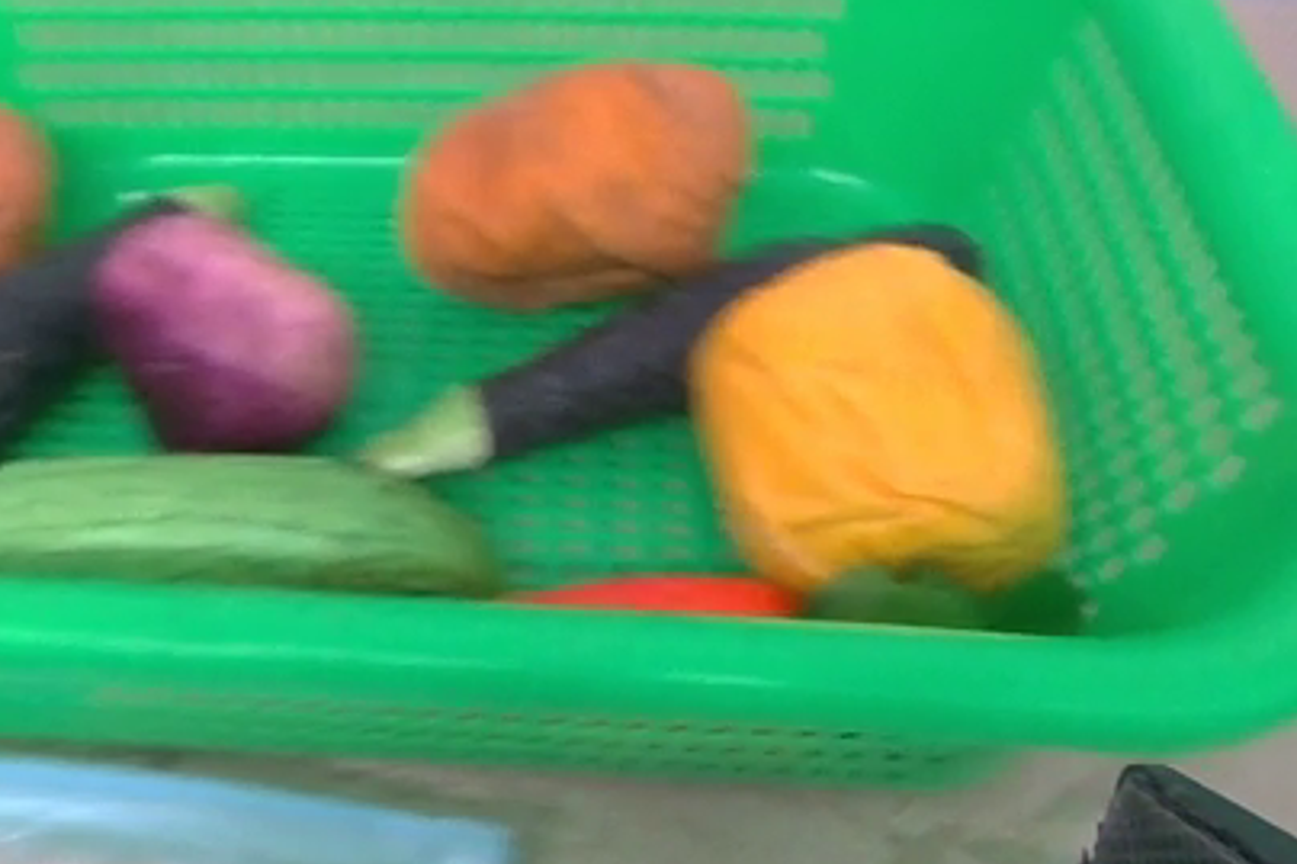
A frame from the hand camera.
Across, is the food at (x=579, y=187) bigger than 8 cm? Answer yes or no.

No.

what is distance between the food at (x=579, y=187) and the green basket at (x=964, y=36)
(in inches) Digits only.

4.8

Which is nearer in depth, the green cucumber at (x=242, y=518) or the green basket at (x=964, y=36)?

green cucumber

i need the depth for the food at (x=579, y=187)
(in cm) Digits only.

29.9

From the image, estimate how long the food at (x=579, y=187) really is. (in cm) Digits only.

8.7

